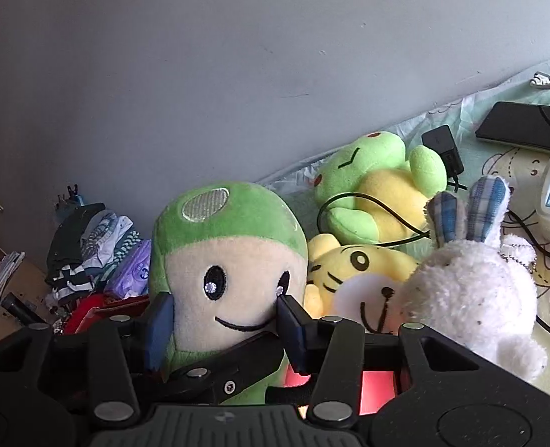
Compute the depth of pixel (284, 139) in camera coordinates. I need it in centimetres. 68.9 cm
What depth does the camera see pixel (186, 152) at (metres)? 0.805 m
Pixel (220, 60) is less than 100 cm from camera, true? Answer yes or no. yes
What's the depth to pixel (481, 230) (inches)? 8.9 in
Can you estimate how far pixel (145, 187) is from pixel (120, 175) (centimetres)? 8.3 cm
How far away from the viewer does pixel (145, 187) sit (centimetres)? 95.6 cm
